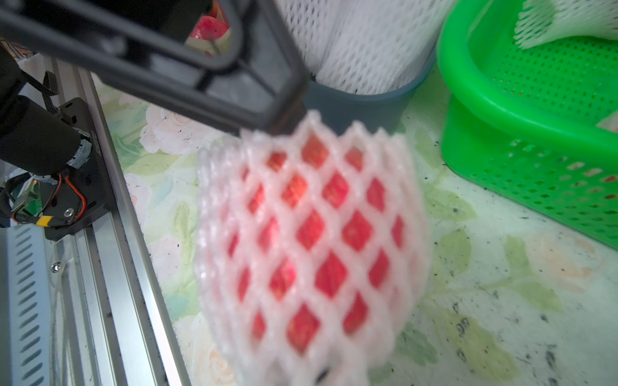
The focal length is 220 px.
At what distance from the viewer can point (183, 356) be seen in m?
0.171

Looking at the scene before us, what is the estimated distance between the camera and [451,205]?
0.185m

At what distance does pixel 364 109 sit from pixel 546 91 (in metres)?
0.198

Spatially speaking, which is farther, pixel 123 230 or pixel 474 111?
pixel 123 230

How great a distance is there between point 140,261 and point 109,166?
0.129 m

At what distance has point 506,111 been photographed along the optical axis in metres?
0.102

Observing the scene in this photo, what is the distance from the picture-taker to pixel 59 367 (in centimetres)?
18.1

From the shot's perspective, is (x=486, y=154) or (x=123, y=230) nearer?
(x=486, y=154)

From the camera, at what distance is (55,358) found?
184 millimetres

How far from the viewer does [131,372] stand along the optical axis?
172mm

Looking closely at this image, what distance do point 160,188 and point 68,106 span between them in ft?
0.666

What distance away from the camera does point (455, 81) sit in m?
0.114

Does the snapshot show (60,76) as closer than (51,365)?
No

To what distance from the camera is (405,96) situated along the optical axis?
0.548 feet

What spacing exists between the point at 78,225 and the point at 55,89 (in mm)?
221

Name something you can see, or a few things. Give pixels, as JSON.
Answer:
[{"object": "foam net", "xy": [311, 234]}]

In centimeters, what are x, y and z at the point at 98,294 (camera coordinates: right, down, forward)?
(-19.0, 8.0, 20.1)

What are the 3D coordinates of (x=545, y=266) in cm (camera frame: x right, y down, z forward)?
(18.0, 4.4, 16.0)
